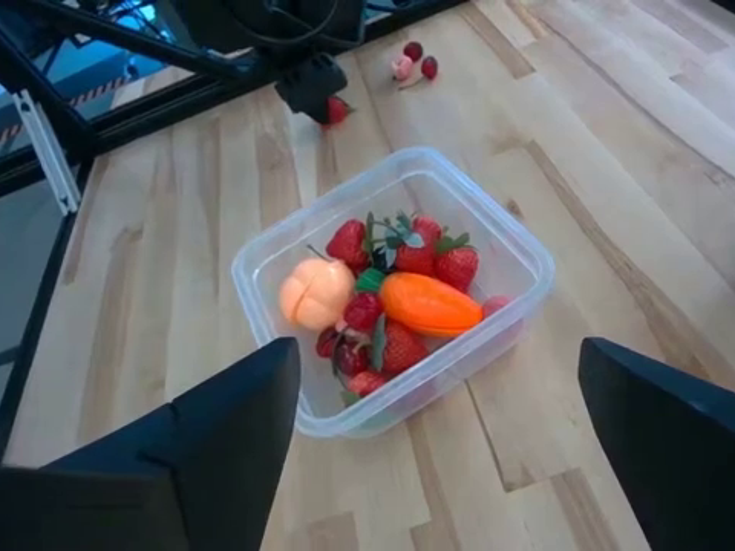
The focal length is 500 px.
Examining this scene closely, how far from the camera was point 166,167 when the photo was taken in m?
0.611

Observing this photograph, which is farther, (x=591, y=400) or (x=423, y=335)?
(x=423, y=335)

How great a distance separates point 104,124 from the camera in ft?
2.274

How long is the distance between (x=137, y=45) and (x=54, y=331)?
1.117 feet

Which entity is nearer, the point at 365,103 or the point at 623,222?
the point at 623,222

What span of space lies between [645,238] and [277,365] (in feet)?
1.053

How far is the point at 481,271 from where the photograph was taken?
347mm

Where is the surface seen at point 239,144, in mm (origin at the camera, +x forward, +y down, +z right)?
(589, -152, -147)

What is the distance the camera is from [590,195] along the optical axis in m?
0.370

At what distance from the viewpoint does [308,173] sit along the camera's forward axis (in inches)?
20.03

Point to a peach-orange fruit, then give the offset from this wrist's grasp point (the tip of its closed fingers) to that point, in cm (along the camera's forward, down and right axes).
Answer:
[314, 288], offset (23.8, -1.0, -5.5)

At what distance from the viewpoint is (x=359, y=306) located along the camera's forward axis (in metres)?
0.336

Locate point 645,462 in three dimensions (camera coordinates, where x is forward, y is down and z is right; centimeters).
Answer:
(8.0, 3.2, 4.7)

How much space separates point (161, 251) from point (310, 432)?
0.327 m

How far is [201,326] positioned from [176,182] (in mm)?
228

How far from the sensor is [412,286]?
324mm

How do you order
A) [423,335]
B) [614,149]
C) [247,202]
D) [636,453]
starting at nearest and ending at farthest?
[636,453] < [423,335] < [614,149] < [247,202]

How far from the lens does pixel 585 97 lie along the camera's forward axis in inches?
17.32

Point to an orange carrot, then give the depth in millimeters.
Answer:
[432, 303], 316 millimeters
